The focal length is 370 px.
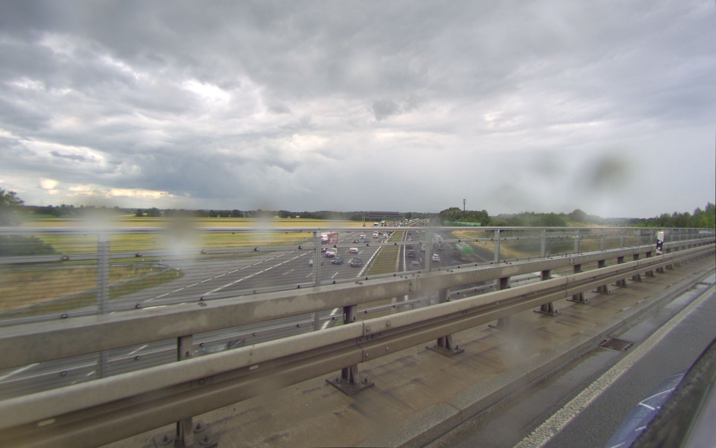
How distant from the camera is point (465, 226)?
5929 millimetres

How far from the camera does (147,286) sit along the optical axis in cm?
4304

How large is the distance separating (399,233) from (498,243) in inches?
104

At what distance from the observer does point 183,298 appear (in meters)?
38.0

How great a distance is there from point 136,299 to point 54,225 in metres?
39.9

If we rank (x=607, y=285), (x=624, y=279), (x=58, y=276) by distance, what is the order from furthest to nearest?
(x=58, y=276)
(x=624, y=279)
(x=607, y=285)

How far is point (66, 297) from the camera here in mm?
36178

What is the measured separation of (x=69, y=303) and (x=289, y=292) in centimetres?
2122

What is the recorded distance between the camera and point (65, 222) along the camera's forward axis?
8.47ft

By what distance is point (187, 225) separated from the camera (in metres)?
3.17

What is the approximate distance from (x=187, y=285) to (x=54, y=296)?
12.3 metres

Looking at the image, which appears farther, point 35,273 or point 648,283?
point 35,273

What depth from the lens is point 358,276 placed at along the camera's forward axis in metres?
56.2

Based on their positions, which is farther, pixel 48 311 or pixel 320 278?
pixel 320 278

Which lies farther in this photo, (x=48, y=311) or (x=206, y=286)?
(x=206, y=286)

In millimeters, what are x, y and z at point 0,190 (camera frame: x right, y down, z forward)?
(-59656, -4804, 62717)

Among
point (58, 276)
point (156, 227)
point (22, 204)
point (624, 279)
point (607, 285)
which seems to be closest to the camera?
point (156, 227)

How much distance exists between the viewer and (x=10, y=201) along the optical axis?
61.5m

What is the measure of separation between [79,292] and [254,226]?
44.2 m

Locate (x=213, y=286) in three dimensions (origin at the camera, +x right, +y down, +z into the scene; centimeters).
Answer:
(-1655, 764, 4396)

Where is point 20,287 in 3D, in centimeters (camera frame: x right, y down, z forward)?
(-4005, 780, 4458)

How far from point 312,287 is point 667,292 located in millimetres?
41221

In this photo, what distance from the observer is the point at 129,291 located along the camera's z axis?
40.5 m
